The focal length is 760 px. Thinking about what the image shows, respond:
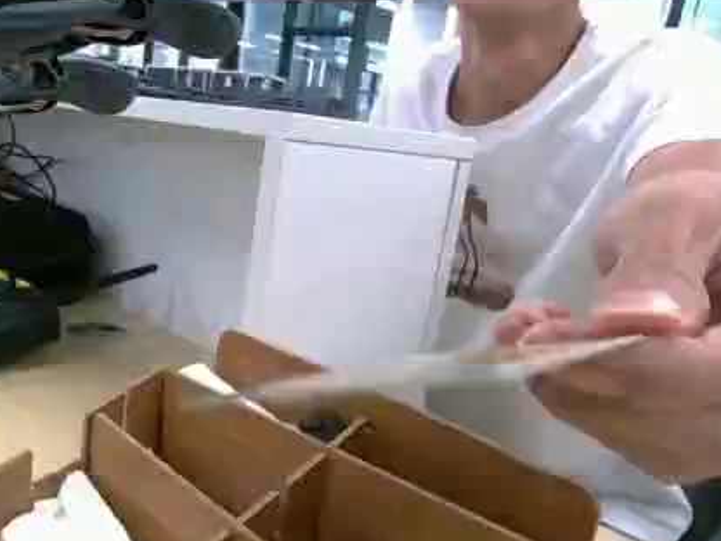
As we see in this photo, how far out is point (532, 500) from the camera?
27.1 cm

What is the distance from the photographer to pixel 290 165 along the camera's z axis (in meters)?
0.43

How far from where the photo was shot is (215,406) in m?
0.32

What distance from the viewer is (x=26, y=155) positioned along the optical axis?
0.77m

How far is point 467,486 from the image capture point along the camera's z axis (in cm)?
28.4

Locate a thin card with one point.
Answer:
(423, 370)

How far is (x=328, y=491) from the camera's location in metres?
0.29

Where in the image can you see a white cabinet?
(357,240)
